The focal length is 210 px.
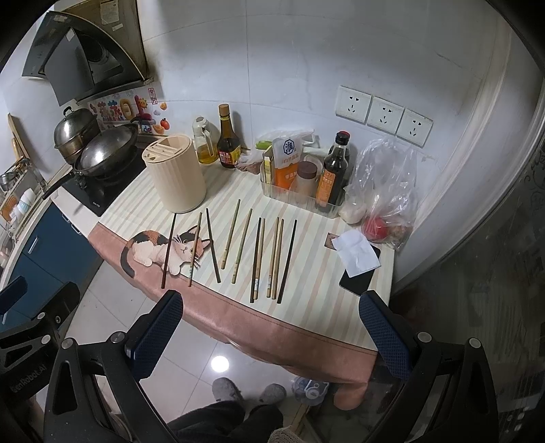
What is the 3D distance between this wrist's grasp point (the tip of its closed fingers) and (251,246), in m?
0.442

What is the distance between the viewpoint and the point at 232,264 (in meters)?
0.536

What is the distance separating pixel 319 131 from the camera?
0.574 m

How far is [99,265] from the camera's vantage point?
129.7 cm

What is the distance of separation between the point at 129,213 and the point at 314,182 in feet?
2.088

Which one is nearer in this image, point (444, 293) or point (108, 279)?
point (444, 293)

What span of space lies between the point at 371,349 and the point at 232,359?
35.98 inches

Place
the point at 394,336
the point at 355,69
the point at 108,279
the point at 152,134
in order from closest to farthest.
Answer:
the point at 394,336 < the point at 355,69 < the point at 152,134 < the point at 108,279

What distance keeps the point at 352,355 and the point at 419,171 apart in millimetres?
553

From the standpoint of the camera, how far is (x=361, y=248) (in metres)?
0.550

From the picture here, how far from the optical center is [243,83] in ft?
1.728

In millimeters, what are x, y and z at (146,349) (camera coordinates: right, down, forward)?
(-55, 51, 69)

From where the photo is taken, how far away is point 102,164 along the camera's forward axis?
1.905 feet

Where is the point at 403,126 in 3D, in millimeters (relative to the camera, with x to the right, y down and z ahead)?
(355, -284, 437)

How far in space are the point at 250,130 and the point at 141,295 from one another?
129.1cm

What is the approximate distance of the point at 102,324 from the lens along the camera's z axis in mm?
1063

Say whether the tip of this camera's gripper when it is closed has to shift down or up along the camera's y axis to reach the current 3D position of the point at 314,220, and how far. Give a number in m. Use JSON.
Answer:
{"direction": "up", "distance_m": 0.070}

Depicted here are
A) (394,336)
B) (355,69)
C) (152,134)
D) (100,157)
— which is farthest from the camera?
(152,134)

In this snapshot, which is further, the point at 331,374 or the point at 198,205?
the point at 198,205

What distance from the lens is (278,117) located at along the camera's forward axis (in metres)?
0.589

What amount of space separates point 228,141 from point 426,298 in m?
0.835

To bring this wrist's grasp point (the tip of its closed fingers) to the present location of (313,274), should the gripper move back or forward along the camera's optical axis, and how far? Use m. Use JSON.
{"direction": "forward", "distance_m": 0.394}

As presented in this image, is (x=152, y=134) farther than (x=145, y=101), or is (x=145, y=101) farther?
(x=152, y=134)

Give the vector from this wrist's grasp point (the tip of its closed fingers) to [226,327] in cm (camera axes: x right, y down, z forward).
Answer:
(-10.8, 18.6, 31.7)

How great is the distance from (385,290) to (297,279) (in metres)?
0.244

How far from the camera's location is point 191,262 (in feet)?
1.744

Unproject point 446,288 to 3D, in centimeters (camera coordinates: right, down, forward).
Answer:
(49.1, 16.1, 42.7)
